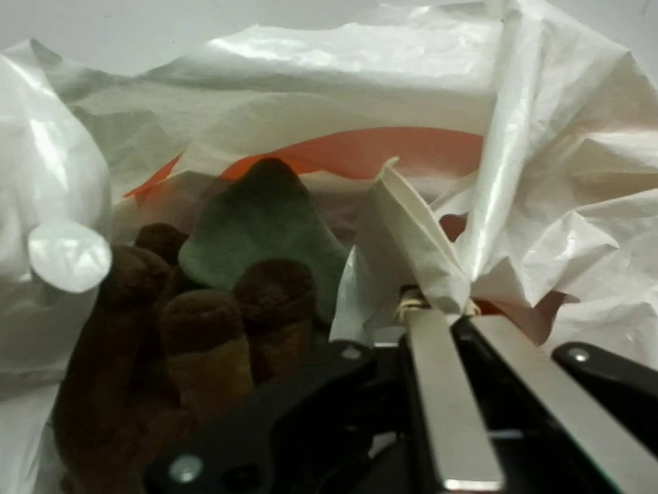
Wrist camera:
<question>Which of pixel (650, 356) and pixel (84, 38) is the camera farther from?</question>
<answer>Pixel (84, 38).</answer>
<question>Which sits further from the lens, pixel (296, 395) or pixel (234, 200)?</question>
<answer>Pixel (234, 200).</answer>
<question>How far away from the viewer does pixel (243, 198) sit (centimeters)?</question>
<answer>20.5 cm.</answer>
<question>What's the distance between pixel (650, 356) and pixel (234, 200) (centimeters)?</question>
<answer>16.1 cm.</answer>
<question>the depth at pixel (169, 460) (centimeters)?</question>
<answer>8.3 cm.</answer>
